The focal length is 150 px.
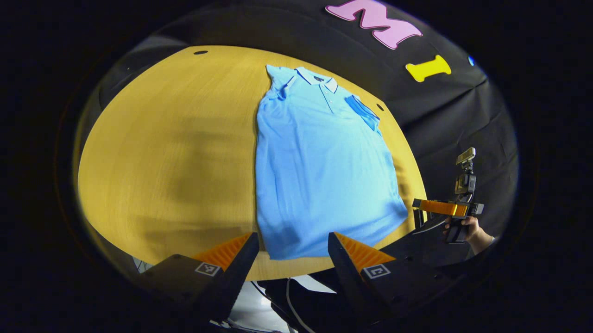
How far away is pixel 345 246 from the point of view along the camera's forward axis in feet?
0.35

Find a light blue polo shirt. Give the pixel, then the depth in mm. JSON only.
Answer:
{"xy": [319, 166], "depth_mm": 253}

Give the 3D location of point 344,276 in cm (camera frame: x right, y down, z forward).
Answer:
(3.5, 8.6, 7.5)

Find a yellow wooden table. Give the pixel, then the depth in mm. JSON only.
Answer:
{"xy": [176, 152], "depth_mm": 159}

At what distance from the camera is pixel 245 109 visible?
9.60 inches

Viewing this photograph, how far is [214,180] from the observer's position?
174 mm

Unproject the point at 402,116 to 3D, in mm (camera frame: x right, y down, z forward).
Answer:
(689, -397, 715)

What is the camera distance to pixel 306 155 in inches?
9.89

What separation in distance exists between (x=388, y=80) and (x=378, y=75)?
0.07m

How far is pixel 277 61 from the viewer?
39.1 centimetres

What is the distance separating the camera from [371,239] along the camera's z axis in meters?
0.24

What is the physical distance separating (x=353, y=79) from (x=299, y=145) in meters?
0.63

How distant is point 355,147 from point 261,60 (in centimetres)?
44.2

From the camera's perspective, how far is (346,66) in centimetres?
47.9

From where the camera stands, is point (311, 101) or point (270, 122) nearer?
point (270, 122)

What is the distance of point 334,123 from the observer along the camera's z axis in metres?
0.33

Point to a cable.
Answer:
(294,312)

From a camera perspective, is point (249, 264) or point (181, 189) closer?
point (249, 264)

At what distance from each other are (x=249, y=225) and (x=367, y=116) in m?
0.47

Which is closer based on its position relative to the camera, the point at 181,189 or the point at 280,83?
the point at 181,189
